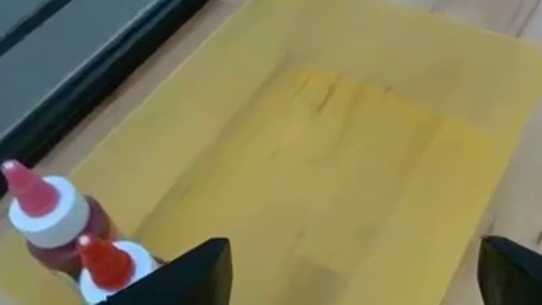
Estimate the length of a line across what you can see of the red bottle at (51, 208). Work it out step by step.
True size ≈ 2.6 cm
Edge pixels: (26, 236), (74, 185)
Size in the image = sqrt((74 - 26)^2 + (236 - 185)^2) = 70 px
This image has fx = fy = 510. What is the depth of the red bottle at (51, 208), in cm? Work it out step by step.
Depth = focal length * true size / size in the image = 510 * 2.6 / 70 = 18.9 cm
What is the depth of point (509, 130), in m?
0.333
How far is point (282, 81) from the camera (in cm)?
37.2
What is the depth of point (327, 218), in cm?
30.4
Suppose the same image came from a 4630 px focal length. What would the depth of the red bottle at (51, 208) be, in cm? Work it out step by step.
Depth = focal length * true size / size in the image = 4630 * 2.6 / 70 = 172.0 cm
